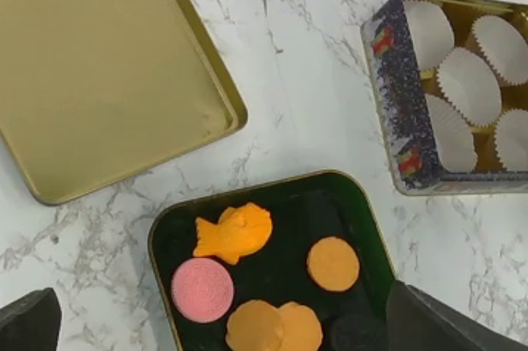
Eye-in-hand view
**State the lateral offset of the tray near (92, 59) with respect to the gripper tips.
a) left by 96 mm
b) right by 96 mm**
a

**State the lateral offset of the round orange cookie near (301, 339) with respect to the gripper tips.
a) left by 54 mm
b) right by 54 mm**
b

**how far till the fingertips are even with the tray near (92, 59)
a) 283 mm
b) 130 mm**
a

**How far in front of the tool tip does the round orange cookie near (301, 339) sit along the gripper's pointing direction, ignoring sideways offset?
a) 248 mm
b) 528 mm
c) 1120 mm
d) 117 mm**
d

